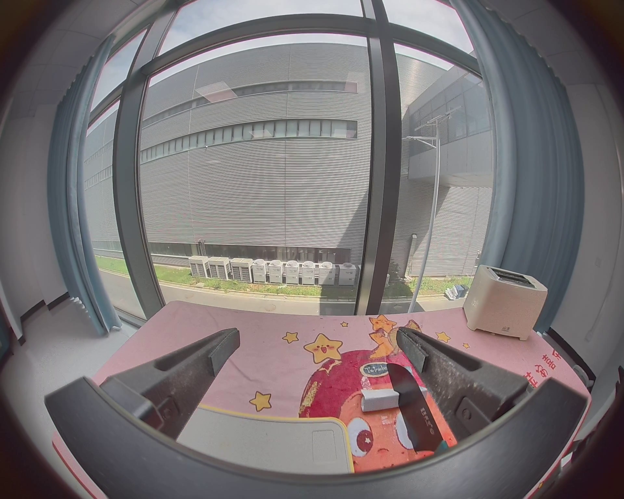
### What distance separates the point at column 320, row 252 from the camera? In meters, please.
0.812 m from the camera.

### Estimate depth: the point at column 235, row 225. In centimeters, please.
80.0 cm from the camera.

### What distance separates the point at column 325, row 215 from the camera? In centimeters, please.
The depth is 74.9 cm.

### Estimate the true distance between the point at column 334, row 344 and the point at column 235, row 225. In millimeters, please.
Roughly 708 mm.

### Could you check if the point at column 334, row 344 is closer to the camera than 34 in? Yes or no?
yes

